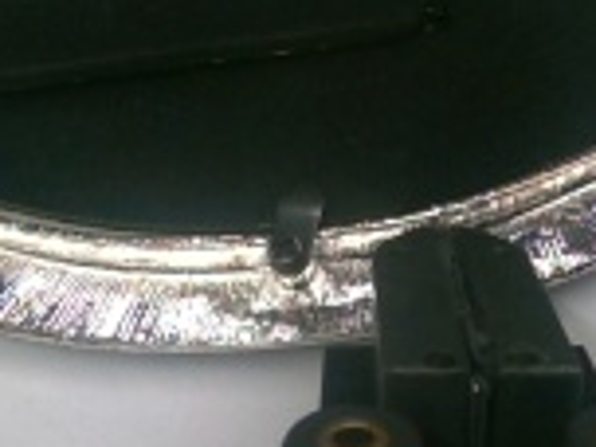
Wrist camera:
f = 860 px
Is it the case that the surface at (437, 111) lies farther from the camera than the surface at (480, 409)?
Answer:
Yes
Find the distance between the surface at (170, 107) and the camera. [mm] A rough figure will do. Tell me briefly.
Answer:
It's about 114 millimetres away.
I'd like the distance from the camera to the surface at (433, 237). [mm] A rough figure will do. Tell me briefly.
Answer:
Maybe 93 millimetres.
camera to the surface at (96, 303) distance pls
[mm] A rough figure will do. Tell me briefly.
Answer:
Its depth is about 97 millimetres.
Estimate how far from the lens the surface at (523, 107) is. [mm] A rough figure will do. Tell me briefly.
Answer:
Around 108 millimetres.
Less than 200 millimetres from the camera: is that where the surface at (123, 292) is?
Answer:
Yes
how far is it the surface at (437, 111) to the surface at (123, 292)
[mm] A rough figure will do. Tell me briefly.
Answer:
That's roughly 45 millimetres.
